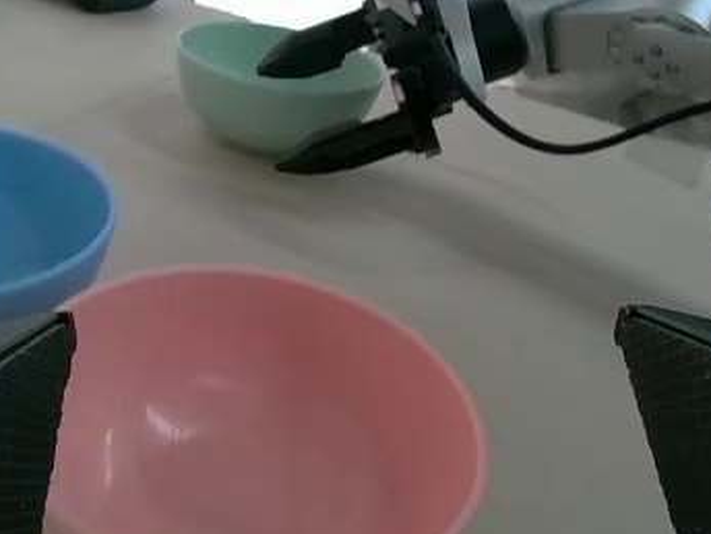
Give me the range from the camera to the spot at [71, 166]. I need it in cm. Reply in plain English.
The camera sees the spot at [71, 166] at a depth of 32.4 cm.
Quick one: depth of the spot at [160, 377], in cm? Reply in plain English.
Measured from the camera, the spot at [160, 377] is 28.4 cm away.
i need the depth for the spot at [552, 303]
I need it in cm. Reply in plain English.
The range from the camera to the spot at [552, 303] is 41.1 cm.
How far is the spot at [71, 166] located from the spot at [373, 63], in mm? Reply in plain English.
The spot at [71, 166] and the spot at [373, 63] sit about 230 mm from each other.
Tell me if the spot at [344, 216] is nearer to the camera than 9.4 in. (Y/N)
N
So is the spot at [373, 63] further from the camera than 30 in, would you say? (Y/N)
N
